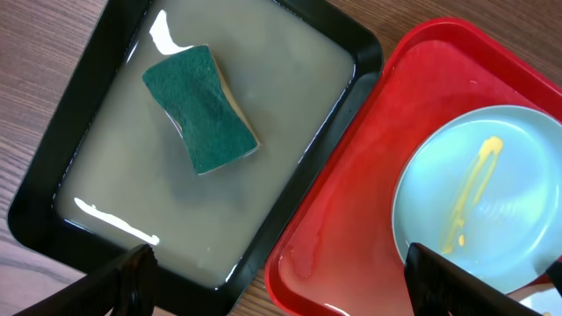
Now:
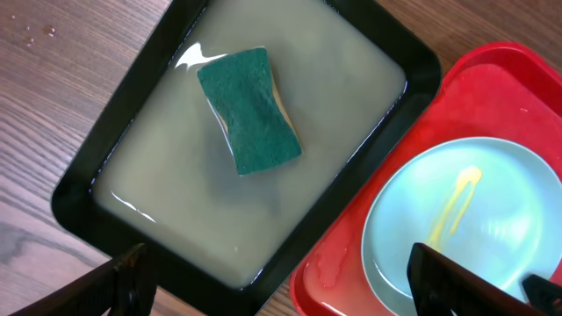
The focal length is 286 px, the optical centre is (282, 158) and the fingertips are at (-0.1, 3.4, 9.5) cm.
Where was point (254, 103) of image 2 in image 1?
[203, 101]
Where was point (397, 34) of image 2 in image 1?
[335, 19]
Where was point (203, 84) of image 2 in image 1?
[149, 87]
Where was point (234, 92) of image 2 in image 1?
[181, 92]
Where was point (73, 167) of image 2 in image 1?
[27, 182]
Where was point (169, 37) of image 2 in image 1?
[111, 43]
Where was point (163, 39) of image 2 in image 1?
[106, 46]
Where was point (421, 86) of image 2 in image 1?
[367, 68]
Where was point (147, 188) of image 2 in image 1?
[108, 196]
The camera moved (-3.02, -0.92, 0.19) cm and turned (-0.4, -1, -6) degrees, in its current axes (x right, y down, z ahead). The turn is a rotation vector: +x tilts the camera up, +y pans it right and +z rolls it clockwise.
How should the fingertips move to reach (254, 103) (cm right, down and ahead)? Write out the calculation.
Match in image 1: (203, 101)
Lens distortion: small
Corrected for the turn = (203, 101) rotated by (0.4, 1, 6) degrees = (215, 92)
Parallax in x = 215 - 254 = -39 px
Pixels from centre = 215 - 282 = -67 px
Depth = (focal length * move right - pixels from centre * move ahead) / parallax = (286 * (-3.02) - (-67) * 0.19) / (-39) = (-863.72 - (-12.73)) / (-39) = -850.99 / (-39) = 21.8 cm
Right of the camera = (x - centre x) * depth / focal length = (254 - 282) * 21.8 / 286 = -2.1 cm
Down from the camera = (y - centre y) * depth / focal length = (103 - 158) * 21.8 / 286 = -4.2 cm
Offset = (right, down, depth) - fingertips = (-2.1, -4.2, 21.8) - (-0.1, 3.4, 9.5) = (-2.0, -7.6, 12.3) cm
Between the fingers? no
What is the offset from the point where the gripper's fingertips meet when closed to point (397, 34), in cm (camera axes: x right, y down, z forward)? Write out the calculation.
Match in image 1: (335, 19)
Lens distortion: small
Corrected for the turn = (335, 19) rotated by (0.4, 1, 6) degrees = (355, 23)
Parallax in x = 355 - 397 = -42 px
Pixels from centre = 355 - 282 = 73 px
Depth = (focal length * move right - pixels from centre * move ahead) / parallax = (286 * (-3.02) - 73 * 0.19) / (-42) = (-863.72 - 13.87) / (-42) = -877.59 / (-42) = 20.9 cm
Right of the camera ≈ 8.5 cm
Down from the camera ≈ -9.2 cm
Offset = (right, down, depth) - fingertips = (8.5, -9.2, 20.9) - (-0.1, 3.4, 9.5) = (8.6, -12.6, 11.4) cm
Between the fingers? no
